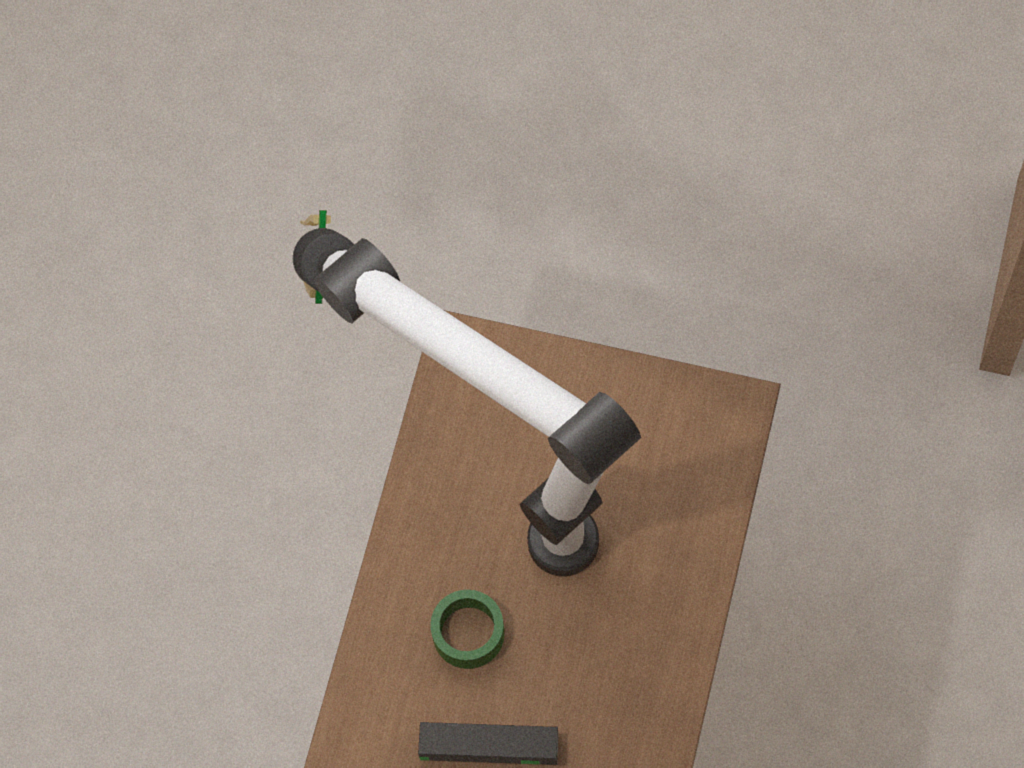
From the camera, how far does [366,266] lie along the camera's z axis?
339.7 cm

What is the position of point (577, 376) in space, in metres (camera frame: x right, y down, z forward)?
(0.095, -0.011, 3.809)

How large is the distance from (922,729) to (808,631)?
248mm

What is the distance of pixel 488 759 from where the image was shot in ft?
11.77

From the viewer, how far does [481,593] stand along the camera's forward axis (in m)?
3.65

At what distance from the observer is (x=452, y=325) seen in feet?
10.84

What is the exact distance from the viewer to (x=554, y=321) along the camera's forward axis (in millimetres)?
4637

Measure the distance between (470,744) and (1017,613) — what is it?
4.049 ft

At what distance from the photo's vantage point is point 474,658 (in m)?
3.61

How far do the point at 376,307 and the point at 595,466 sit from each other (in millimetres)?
408

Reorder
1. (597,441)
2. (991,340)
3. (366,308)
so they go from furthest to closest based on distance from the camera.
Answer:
(991,340), (366,308), (597,441)

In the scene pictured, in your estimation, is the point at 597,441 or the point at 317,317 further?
the point at 317,317

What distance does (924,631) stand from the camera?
4407 mm

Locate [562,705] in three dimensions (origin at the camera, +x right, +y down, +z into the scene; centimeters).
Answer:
(7.0, 44.3, 363.3)

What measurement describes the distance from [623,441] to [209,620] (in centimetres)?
150.1

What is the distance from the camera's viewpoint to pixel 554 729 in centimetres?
358.2
